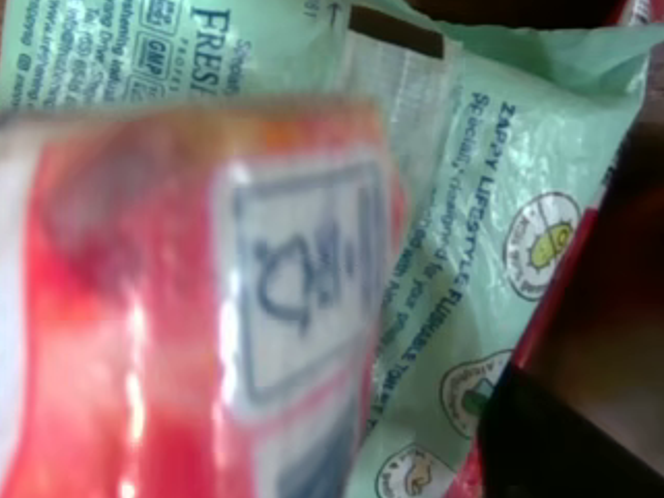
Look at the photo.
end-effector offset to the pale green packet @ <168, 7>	left 1.0cm, up 5.6cm, forward 0.1cm
